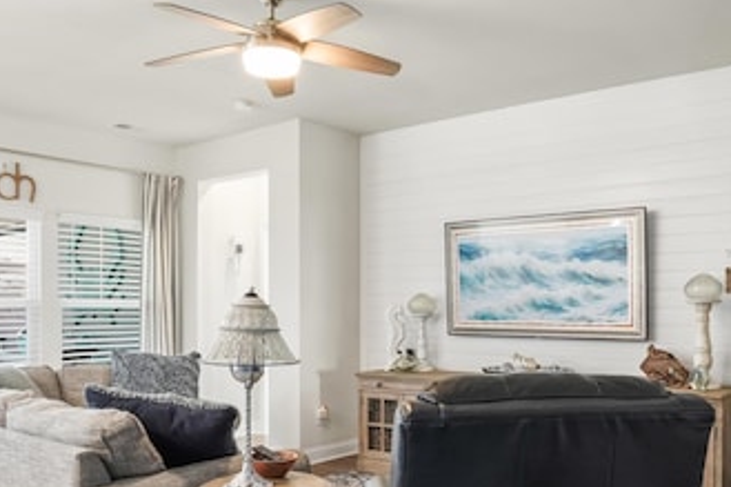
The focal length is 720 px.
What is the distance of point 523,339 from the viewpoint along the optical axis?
16.9 ft

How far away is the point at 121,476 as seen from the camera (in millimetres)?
2552

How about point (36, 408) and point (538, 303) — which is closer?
point (36, 408)

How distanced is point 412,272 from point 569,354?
151cm

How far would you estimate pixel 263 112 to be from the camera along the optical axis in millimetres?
5640

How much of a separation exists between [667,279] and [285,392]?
2984 mm

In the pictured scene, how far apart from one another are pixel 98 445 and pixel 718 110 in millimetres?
3910

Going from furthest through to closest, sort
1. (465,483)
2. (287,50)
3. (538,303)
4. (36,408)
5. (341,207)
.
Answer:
1. (341,207)
2. (538,303)
3. (287,50)
4. (36,408)
5. (465,483)

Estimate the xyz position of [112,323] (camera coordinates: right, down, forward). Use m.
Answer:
(-2.20, 0.72, 6.42)

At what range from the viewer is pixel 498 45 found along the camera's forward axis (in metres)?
4.09

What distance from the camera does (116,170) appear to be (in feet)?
21.4

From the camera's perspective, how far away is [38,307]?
5975 mm

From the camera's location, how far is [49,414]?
8.83ft

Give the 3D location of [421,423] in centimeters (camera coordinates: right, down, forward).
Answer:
(13, 41, 160)

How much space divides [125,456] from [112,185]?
14.2 feet

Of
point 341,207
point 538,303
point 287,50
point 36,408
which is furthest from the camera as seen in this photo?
point 341,207

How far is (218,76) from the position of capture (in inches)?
189

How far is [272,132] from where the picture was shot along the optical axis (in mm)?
6045

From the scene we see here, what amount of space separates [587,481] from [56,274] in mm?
5360

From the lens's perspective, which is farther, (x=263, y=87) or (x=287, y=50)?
(x=263, y=87)

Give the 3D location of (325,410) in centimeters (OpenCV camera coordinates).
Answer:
(-31, 134, 571)

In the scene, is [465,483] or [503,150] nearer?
[465,483]

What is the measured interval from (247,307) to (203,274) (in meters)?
4.33
